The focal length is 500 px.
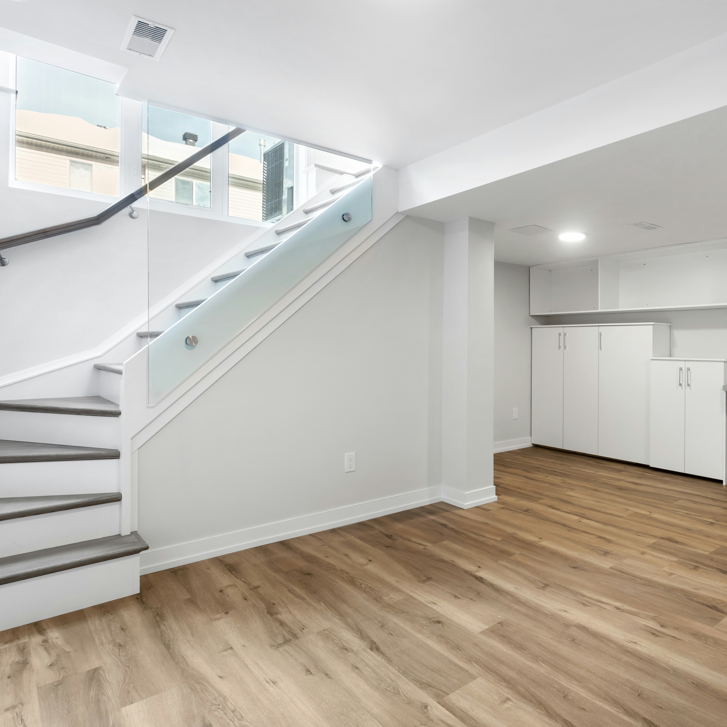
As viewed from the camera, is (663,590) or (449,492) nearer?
(663,590)

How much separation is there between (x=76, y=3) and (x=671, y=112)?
2309mm

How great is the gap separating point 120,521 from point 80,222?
1783mm

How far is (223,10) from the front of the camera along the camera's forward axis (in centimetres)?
178

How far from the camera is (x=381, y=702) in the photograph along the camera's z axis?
162 centimetres

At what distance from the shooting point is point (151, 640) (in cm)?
195

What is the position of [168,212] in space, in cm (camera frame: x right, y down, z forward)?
(-98, -76, 249)

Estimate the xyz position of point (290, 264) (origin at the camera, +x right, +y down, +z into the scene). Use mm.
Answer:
(-433, -584, 2936)

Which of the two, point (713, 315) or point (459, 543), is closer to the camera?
point (459, 543)

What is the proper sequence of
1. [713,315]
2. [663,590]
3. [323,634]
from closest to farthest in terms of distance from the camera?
[323,634]
[663,590]
[713,315]

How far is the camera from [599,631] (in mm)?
2039

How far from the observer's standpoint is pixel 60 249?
299cm

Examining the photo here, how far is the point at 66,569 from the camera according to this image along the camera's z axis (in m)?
2.06

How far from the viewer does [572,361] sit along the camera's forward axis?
539 centimetres

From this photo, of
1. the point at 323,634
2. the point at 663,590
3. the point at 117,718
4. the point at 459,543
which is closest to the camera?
the point at 117,718

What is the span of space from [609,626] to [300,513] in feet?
5.66

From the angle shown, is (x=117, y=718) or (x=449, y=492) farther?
(x=449, y=492)

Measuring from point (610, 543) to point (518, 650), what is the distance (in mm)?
1412

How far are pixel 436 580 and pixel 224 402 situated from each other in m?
1.44

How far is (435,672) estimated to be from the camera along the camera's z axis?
1.77m

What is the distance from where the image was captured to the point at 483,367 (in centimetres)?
366

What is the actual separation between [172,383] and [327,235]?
128 centimetres

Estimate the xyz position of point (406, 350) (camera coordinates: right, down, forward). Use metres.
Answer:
(0.30, -0.09, 3.53)
